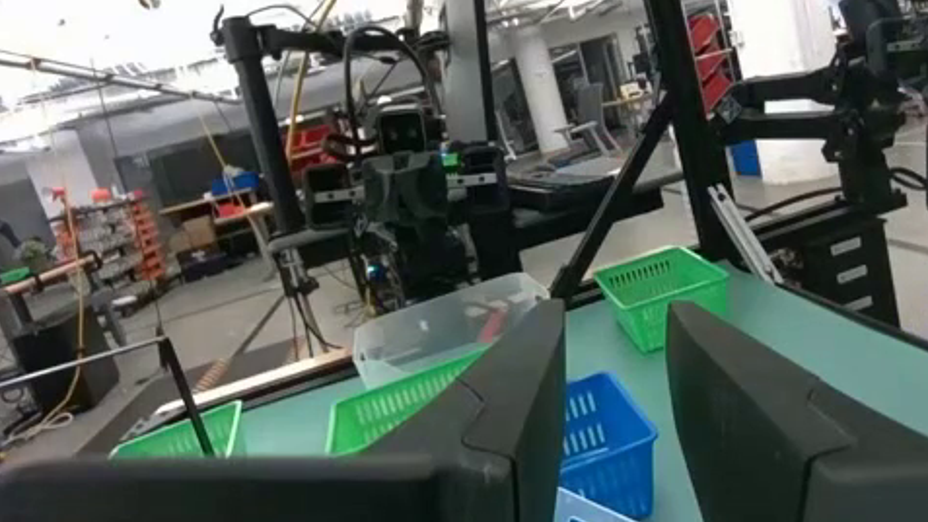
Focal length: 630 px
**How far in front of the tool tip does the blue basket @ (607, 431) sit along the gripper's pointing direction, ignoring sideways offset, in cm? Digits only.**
25

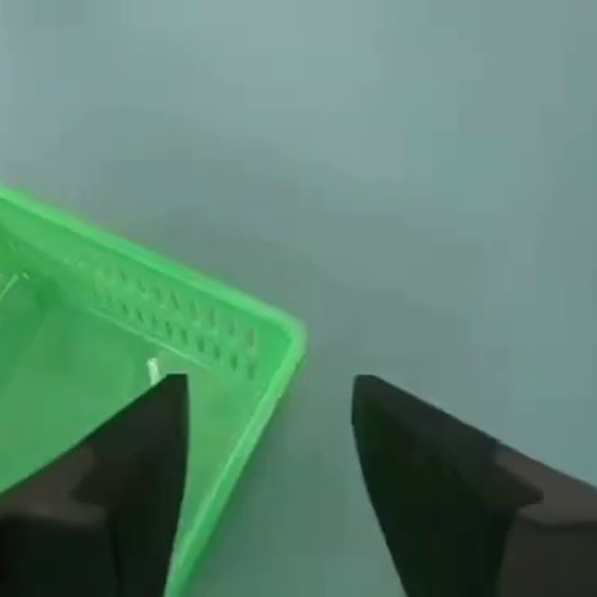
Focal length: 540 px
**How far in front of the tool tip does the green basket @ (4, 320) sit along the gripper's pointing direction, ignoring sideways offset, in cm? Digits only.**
11

